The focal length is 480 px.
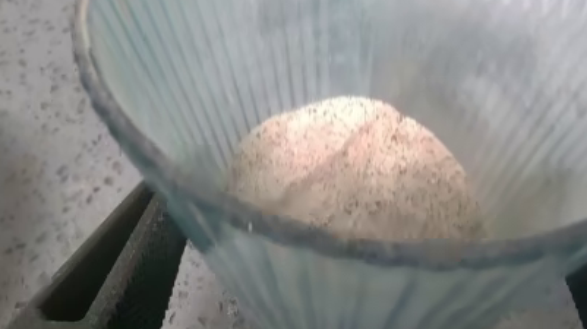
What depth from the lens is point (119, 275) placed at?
0.085 metres

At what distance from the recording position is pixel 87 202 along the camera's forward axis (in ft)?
0.567

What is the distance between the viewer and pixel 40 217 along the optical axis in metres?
0.170

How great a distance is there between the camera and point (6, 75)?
0.213 meters

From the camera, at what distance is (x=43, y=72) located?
21.3cm

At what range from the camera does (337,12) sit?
0.445ft

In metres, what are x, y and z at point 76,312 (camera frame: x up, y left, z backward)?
(-0.025, 0.037, -0.081)

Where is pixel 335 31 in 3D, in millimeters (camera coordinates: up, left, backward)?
(39, -13, -142)

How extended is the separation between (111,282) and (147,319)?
0.013 meters

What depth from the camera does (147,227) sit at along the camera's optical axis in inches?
3.77

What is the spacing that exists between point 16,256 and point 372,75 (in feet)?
0.432

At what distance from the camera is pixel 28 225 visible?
0.169 meters

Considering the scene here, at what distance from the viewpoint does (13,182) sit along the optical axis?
180 millimetres

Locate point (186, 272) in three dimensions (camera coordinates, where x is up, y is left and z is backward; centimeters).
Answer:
(-3.5, 3.4, -15.5)

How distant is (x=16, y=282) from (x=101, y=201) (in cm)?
3.7
